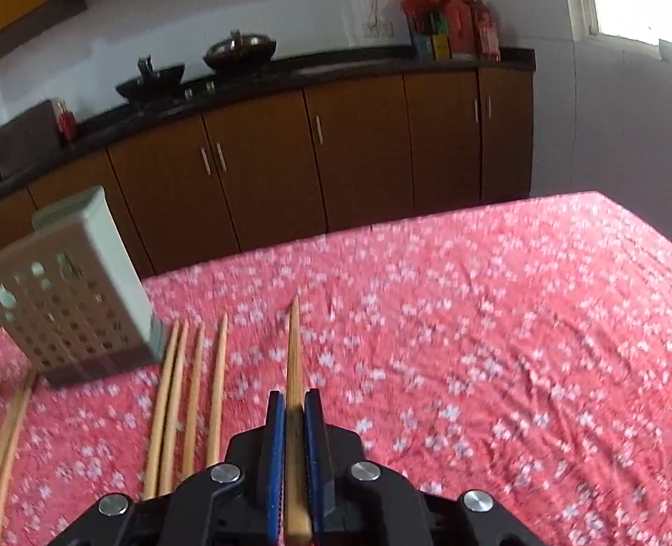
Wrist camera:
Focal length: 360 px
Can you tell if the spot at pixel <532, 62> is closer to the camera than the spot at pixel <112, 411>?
Nope.

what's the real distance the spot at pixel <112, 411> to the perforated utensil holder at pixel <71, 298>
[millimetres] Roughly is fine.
96 millimeters.

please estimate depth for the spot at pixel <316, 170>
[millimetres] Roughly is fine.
1422 millimeters.

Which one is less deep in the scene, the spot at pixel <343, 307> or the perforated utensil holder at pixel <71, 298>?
The perforated utensil holder at pixel <71, 298>.

